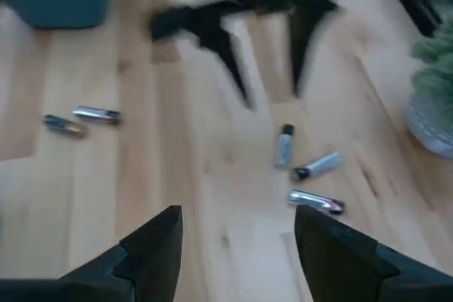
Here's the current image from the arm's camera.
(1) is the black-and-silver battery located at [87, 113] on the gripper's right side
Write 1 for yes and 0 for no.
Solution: 0
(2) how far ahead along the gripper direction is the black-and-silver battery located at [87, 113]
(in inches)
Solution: 9.3 inches
